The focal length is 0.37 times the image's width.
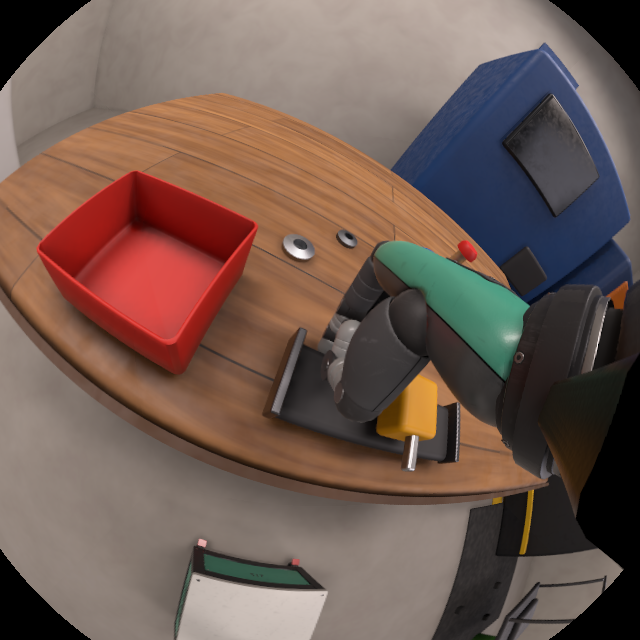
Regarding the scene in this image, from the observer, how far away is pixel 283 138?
494mm

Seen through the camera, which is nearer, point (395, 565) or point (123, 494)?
point (123, 494)

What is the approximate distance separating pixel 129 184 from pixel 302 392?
269 millimetres

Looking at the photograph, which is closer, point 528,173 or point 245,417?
point 245,417

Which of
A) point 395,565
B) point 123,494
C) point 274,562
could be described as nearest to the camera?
point 123,494

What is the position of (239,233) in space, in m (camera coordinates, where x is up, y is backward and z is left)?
(0.080, -0.200, 0.074)

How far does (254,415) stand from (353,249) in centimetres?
28.0

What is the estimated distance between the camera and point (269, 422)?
184 millimetres

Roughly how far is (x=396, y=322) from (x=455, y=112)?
160.0cm

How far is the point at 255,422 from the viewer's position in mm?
179

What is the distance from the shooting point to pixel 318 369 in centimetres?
19.9

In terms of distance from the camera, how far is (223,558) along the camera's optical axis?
50.2 cm

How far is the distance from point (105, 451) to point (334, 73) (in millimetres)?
3037

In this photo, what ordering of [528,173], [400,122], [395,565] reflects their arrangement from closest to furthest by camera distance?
1. [528,173]
2. [395,565]
3. [400,122]

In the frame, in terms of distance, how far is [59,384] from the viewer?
0.547 metres

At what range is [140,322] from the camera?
0.165m

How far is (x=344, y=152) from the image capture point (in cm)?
63.4

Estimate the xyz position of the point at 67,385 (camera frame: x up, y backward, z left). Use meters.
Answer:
(-0.282, -0.571, 1.087)

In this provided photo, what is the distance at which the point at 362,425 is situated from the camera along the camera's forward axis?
19.1cm

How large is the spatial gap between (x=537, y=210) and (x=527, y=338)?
4.873 feet

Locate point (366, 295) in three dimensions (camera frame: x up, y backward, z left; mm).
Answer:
(18, -171, -34)

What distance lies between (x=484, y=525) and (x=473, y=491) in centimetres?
204.3

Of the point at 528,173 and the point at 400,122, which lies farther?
the point at 400,122
